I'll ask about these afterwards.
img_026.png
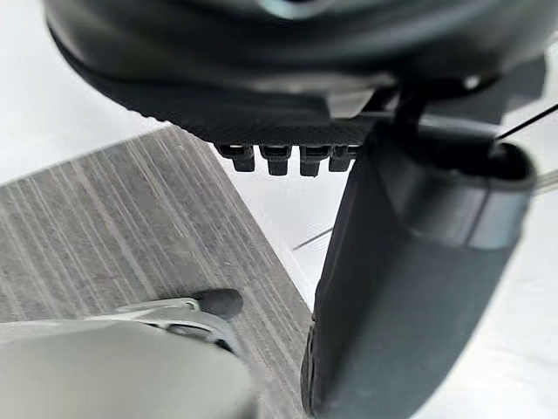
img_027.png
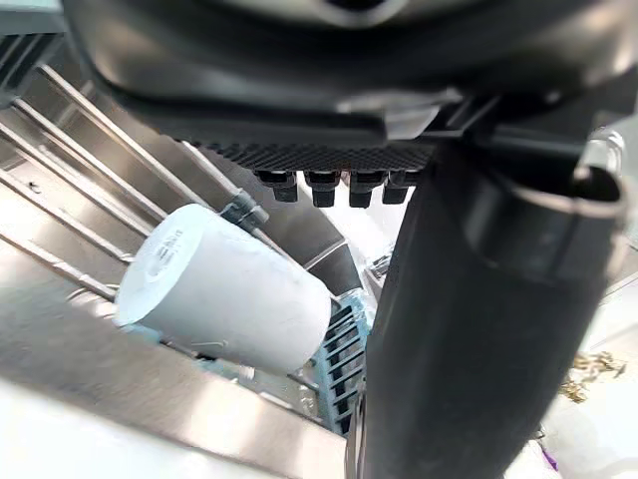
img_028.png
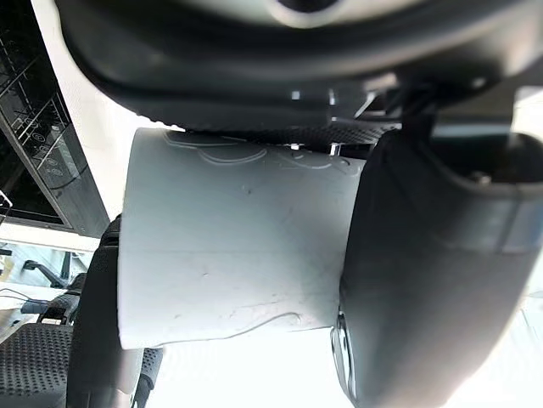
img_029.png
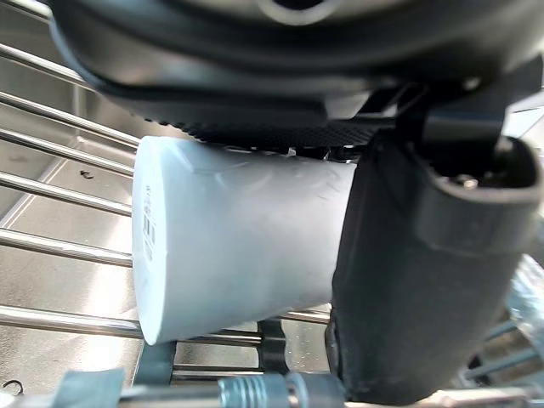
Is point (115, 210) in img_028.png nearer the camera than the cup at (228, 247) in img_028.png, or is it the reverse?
The cup at (228, 247) in img_028.png is closer.

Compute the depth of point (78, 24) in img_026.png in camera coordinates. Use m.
It's 0.045 metres away.

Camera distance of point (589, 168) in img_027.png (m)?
Maybe 0.045 metres.

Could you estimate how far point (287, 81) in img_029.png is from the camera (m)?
I'd estimate 0.047 metres.

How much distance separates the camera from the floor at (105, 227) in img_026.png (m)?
It's roughly 0.557 metres from the lens.

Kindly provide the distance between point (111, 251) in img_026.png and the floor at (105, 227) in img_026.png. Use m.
approx 0.054 metres

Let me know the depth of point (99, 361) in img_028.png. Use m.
0.073 metres from the camera.

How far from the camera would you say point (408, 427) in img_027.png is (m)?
I'd estimate 0.065 metres.

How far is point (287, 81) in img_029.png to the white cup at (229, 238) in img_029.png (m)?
~0.044 metres

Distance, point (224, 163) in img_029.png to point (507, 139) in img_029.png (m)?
Best guess: 0.067 metres.

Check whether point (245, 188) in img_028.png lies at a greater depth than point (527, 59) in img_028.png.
yes

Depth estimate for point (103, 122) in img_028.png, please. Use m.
Roughly 0.282 metres.

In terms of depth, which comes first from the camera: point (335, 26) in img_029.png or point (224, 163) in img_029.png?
Pretty sure it's point (335, 26) in img_029.png.

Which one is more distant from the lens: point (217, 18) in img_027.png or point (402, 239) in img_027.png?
Point (402, 239) in img_027.png is further.

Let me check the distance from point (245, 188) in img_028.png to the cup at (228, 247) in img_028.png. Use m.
Close to 0.015 metres.

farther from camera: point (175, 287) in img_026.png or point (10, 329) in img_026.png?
Point (175, 287) in img_026.png is more distant.

